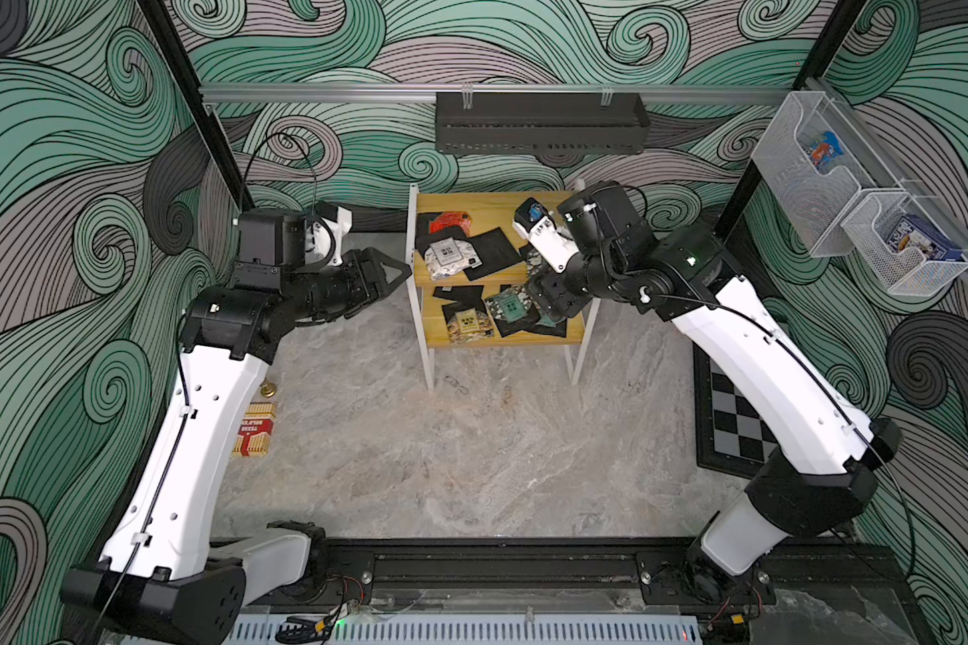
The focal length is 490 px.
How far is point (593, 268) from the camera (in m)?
0.53
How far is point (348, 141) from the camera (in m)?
1.08
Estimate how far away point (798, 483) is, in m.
0.44
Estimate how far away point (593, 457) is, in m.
0.88
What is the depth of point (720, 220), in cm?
124.2
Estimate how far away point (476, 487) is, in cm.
84.2
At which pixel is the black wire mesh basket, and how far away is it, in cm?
(474, 123), 97.1 cm
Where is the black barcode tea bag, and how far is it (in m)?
(464, 301), 0.901 m
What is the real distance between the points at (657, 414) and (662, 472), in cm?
11.0
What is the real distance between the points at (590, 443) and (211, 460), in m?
0.67
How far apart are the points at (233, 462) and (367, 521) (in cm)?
26.8
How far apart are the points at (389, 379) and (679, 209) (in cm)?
83.2
